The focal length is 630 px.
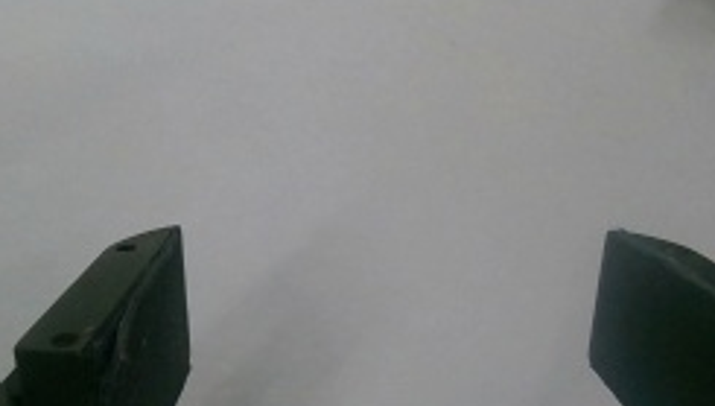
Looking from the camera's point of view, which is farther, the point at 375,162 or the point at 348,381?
the point at 375,162

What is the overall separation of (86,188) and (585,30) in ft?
0.661

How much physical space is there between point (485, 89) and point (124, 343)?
177 mm

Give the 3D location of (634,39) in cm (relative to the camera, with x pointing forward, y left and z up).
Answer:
(27.1, -11.3, 6.6)

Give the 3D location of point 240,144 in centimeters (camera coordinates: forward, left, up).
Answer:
(17.9, 3.3, 1.6)

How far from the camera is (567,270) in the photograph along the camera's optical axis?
192 mm

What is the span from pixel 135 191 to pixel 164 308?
0.263 feet

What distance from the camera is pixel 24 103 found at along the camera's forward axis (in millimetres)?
164

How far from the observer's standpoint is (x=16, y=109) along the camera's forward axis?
6.40 inches

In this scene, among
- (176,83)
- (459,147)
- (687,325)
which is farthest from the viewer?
(459,147)

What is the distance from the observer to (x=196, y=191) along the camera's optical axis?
6.55 inches

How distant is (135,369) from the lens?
0.248 ft

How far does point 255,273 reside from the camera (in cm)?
15.9

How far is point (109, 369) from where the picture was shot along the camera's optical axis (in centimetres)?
6.7

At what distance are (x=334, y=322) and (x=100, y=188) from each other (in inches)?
2.69

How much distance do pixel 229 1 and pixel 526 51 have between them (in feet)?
0.361

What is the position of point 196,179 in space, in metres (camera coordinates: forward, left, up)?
(0.168, 0.043, 0.006)

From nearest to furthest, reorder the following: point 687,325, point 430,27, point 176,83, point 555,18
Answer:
point 687,325 < point 176,83 < point 430,27 < point 555,18

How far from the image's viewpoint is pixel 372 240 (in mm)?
175

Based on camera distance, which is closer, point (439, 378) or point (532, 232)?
point (439, 378)

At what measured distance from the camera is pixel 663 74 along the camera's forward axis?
0.264m

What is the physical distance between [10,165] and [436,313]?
0.379 feet
